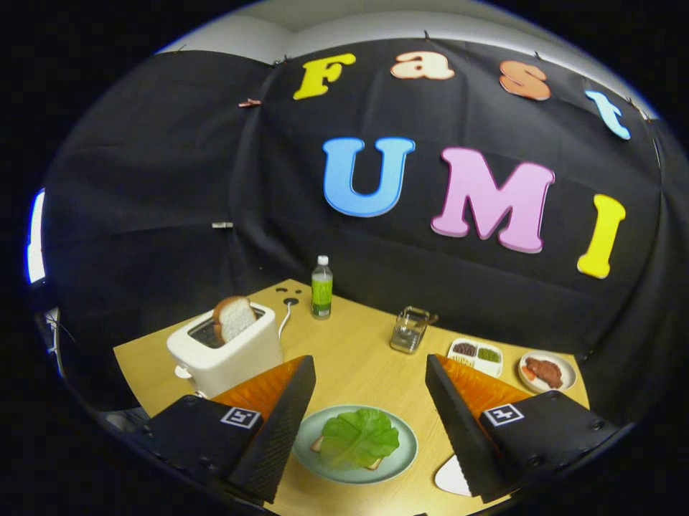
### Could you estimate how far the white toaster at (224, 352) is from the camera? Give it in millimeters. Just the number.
288

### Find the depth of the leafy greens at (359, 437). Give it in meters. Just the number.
0.264

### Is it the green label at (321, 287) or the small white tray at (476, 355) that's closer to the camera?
small white tray

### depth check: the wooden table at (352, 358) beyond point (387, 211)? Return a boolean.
false

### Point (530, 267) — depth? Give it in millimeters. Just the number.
541

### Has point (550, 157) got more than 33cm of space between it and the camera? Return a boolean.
true

